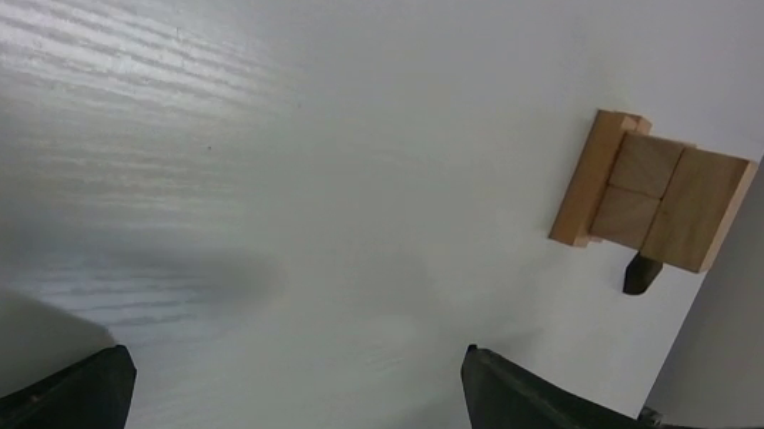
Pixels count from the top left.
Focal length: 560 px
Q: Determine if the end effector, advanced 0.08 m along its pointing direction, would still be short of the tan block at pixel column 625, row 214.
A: yes
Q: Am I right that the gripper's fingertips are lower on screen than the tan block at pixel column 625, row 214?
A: Yes.
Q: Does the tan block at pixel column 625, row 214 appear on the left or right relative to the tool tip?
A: Looks like right.
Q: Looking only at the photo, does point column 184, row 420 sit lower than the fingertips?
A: Yes.
